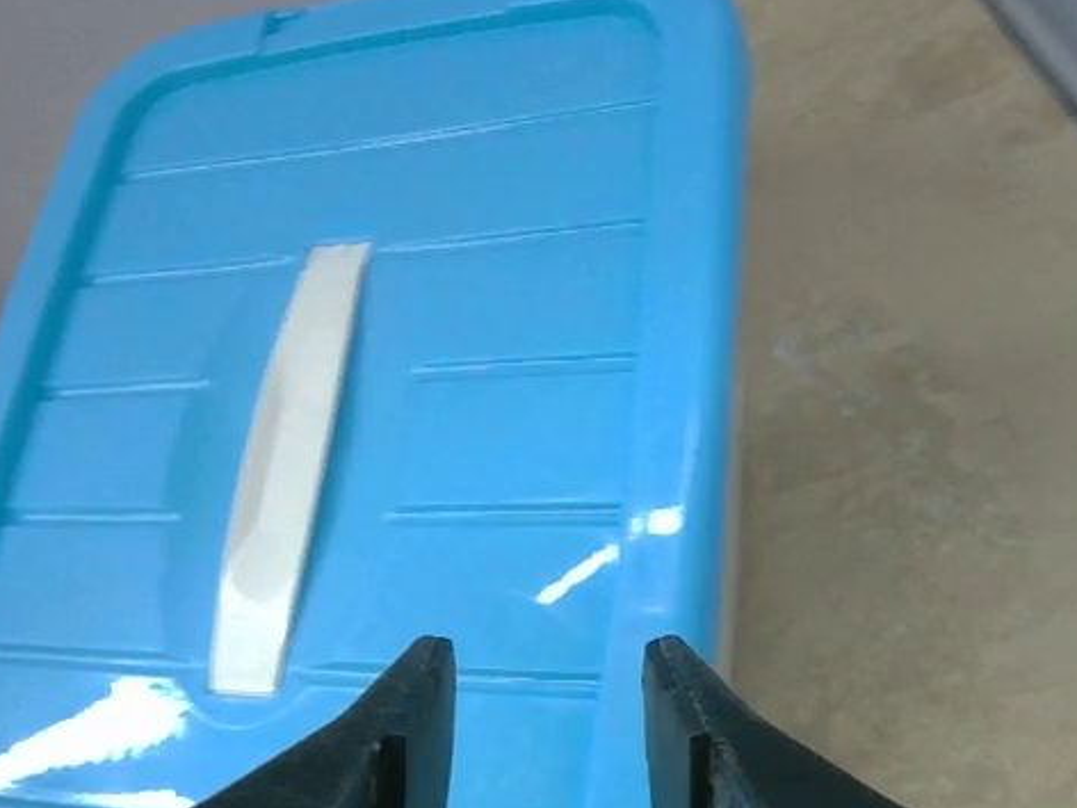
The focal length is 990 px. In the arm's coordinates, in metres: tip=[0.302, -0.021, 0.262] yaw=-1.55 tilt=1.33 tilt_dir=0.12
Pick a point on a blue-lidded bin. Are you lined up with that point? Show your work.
Blue-lidded bin: pixel (489, 131)
Going straight down, the gripper lands at: (680, 749)
Error right in the picture ≈ -0.046 m
Error up in the picture ≈ 0.185 m
Picture right, in the arm's axes = (cos(yaw), sin(yaw)) = (cos(-1.55), sin(-1.55)) = (0.021, -1.000)
Picture up, in the arm's axes = (-sin(yaw), cos(yaw)) = (1.000, 0.021)
Move = error right × picture right + error up × picture up = -0.046 × (0.021, -1.000) + 0.185 × (1.000, 0.021) = (0.184, 0.050) m
Goal = tip + move = (0.302, -0.021) + (0.184, 0.050) = (0.486, 0.029) m
Length of the move = √(0.184² + 0.050²) = 0.191 m
Lined up (within 0.02 m)? 0.191 ≥ 0.02, so no
